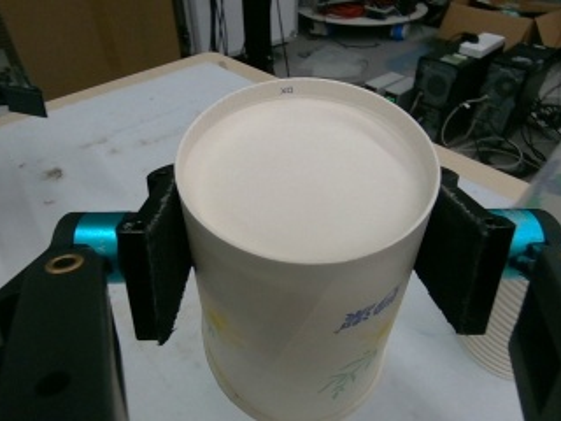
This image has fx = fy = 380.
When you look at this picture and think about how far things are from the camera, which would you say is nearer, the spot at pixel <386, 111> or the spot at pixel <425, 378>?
the spot at pixel <386, 111>
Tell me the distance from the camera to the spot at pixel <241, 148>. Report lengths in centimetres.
9.1 cm
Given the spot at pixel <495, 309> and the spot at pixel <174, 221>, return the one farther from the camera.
the spot at pixel <495, 309>
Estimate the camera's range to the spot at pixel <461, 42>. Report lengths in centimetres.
153.6 cm
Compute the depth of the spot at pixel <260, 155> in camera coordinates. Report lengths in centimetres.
9.0 cm
